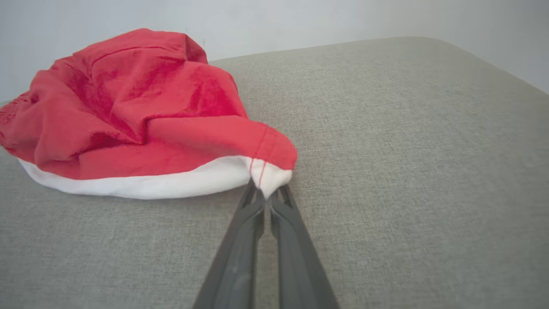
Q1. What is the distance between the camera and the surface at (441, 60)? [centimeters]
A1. 27.6 cm

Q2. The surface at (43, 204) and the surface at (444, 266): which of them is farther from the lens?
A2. The surface at (43, 204)

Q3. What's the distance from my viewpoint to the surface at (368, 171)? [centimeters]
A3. 15.4 cm

